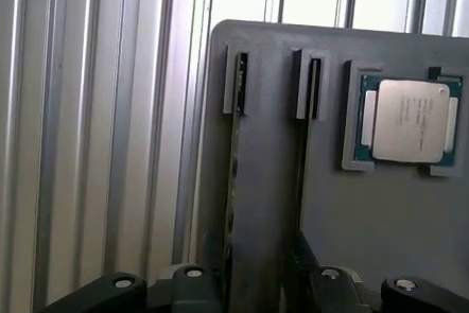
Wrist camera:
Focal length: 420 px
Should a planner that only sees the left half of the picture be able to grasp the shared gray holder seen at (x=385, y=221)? no
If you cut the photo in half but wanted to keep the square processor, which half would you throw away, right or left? left
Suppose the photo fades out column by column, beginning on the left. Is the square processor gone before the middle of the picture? no
